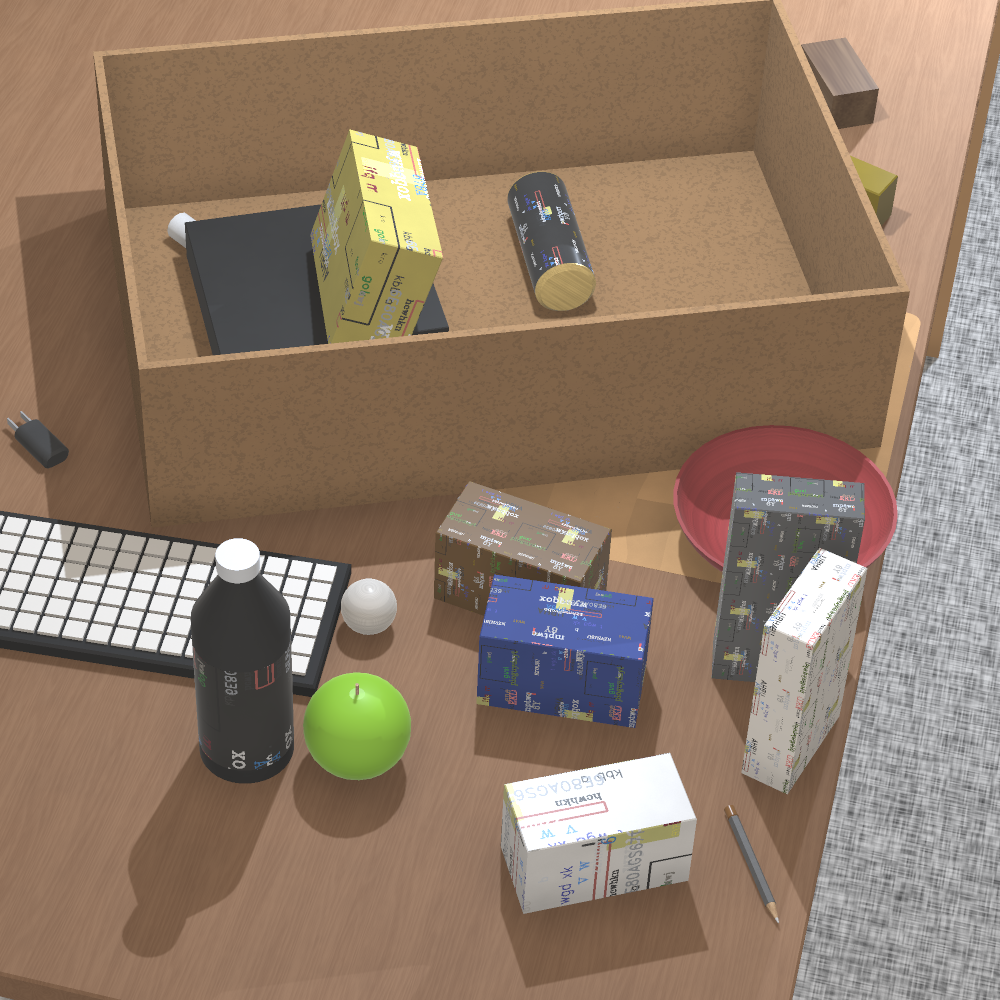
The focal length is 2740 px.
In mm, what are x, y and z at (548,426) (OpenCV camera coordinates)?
(38, -58, 2168)

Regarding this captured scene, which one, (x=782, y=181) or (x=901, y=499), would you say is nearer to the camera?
(x=782, y=181)

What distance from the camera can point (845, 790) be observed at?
2866 mm

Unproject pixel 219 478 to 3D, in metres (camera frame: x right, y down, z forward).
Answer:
(-0.219, -0.017, 2.140)

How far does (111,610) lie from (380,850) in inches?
11.68

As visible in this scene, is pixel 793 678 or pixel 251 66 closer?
pixel 793 678

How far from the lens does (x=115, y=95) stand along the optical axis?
2.345 m

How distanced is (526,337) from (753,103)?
1.642 ft

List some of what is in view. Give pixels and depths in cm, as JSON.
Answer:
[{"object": "pencil", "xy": [751, 860], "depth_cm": 194.6}]

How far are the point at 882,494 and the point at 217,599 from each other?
58.1cm

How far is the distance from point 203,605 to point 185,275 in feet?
1.819

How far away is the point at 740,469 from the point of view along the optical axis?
2210mm

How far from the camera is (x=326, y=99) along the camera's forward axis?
2390 millimetres

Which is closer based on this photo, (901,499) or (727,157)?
(727,157)

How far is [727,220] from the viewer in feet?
8.043

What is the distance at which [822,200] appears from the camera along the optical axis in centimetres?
232.1

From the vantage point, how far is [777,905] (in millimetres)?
1928

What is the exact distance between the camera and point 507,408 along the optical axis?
7.037ft
